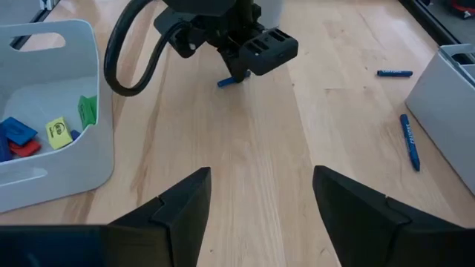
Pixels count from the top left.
Operator: Please give the three-axis offset from the jaws to the blue crayon seen at (383, 73). No need to be exact.
Robot: right by 9 inches, up by 1 inch, forward by 11 inches
Operator: is the blue pen seen at (404, 119) left of the jaws
Answer yes or no.
Robot: no
Operator: Relative move from jaws to the pencil bin seen at (52, 75)? No need to be exact.
Robot: left by 10 inches, up by 1 inch, forward by 9 inches
Operator: From the tips of the fingers, how far forward along the approach axis is the blue pen seen at (404, 119)? No need to be exact.
Robot: around 8 inches
